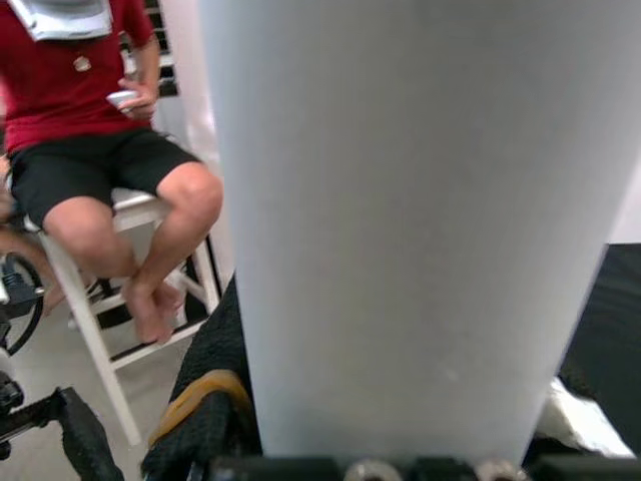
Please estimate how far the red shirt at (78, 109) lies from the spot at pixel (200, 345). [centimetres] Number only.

113.4

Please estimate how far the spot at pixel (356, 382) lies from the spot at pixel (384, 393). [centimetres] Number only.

0.5

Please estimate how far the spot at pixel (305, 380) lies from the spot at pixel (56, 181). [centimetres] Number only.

105.5

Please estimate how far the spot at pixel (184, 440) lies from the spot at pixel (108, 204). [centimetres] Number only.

99.7

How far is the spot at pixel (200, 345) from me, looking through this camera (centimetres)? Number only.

7.1

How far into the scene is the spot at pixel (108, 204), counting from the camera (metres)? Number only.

0.939

